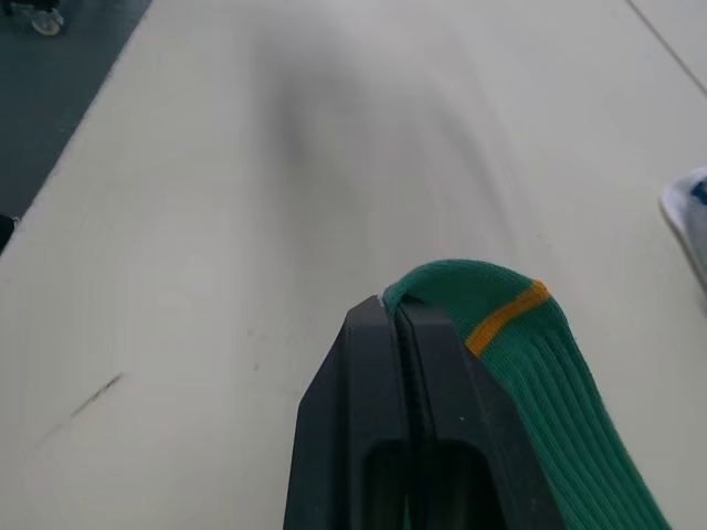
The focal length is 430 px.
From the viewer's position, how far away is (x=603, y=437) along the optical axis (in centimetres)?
11.5

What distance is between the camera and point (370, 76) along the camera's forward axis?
0.769 ft

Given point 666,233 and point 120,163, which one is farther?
point 666,233

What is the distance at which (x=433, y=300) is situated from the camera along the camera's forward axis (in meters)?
0.109

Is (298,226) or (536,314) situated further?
(298,226)

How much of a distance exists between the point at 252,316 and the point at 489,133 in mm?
162

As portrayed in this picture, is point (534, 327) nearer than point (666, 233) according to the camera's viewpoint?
Yes

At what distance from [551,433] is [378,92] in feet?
0.595

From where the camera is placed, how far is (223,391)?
12.4cm

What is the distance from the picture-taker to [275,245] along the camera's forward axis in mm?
157

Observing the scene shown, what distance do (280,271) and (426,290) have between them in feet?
0.203

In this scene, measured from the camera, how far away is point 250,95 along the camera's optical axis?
204 millimetres

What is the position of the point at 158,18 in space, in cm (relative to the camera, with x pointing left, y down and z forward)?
(10.3, -13.0, 22.6)

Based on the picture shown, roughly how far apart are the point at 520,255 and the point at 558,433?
0.275 feet

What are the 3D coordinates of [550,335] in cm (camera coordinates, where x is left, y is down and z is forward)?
(-5.5, 2.0, 12.1)

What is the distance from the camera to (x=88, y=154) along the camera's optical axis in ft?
0.541

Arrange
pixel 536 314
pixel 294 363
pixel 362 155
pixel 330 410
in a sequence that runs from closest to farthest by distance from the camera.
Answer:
pixel 330 410
pixel 536 314
pixel 294 363
pixel 362 155

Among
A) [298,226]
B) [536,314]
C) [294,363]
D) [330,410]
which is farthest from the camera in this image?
[298,226]

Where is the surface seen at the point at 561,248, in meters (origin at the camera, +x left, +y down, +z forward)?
(-0.092, -0.006, 0.189)

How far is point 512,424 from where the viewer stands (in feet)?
0.203

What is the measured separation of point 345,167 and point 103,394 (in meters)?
0.124

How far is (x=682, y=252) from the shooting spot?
20.6 centimetres

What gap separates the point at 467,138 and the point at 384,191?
66 mm
